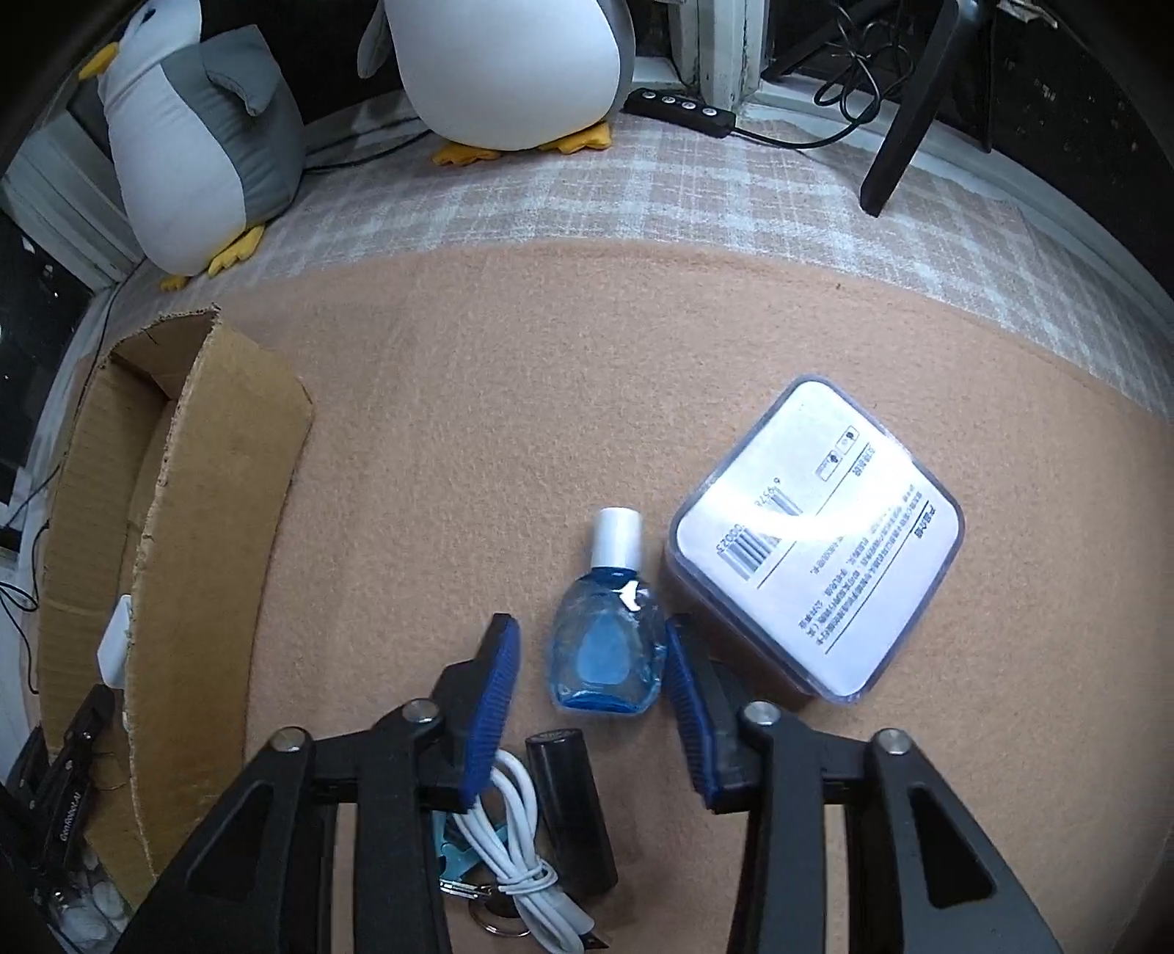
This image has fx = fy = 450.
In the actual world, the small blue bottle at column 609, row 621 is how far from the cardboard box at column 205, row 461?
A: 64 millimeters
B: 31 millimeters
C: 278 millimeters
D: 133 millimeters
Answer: D
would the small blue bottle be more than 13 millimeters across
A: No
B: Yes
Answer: B
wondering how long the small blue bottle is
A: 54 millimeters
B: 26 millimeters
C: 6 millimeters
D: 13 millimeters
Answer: A
